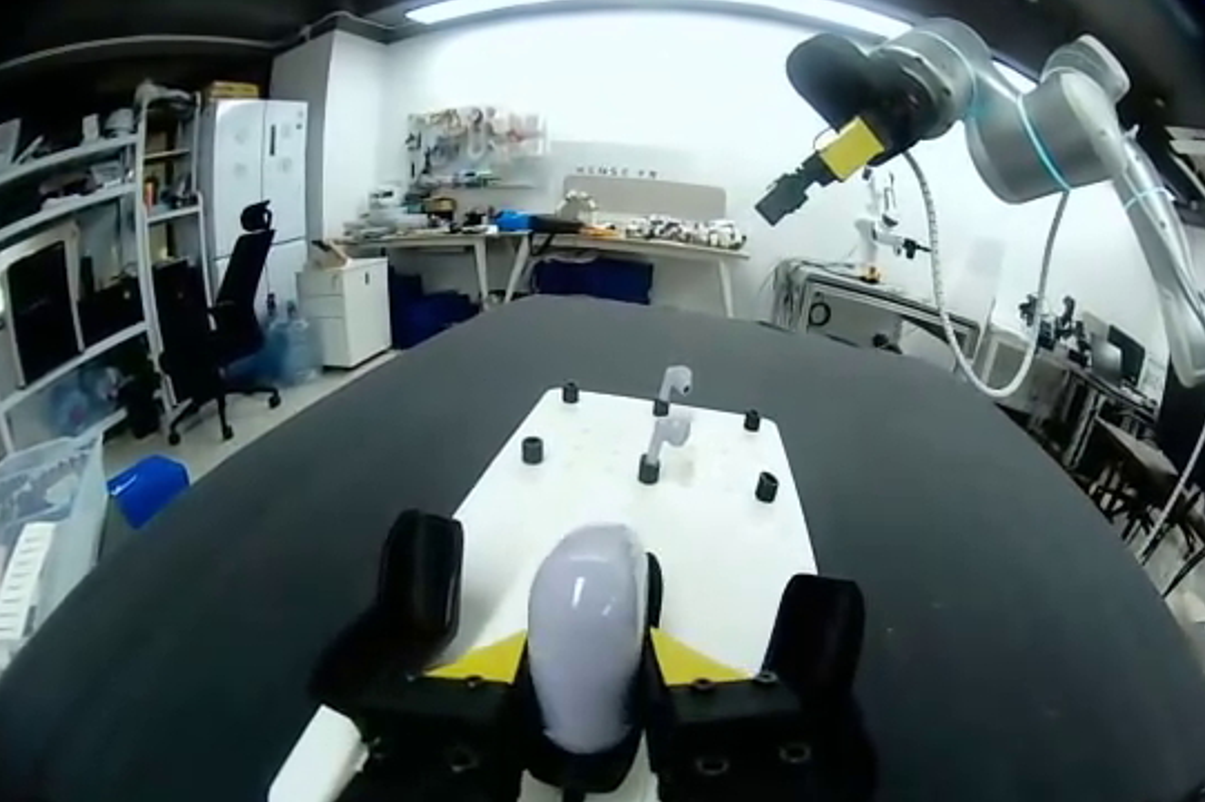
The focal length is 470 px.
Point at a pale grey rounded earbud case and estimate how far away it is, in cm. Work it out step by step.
Location: (591, 600)
Opposite edges: (529, 635), (643, 640)
Apparent span = √((643 - 529)² + (640 - 635)²) = 114 px
True span ≈ 2.4 cm
Depth = focal length · true span / apparent span = 470 · 2.4 / 114 = 9.9 cm
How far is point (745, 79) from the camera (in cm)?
216.1
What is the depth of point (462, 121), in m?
2.671
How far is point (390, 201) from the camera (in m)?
2.862
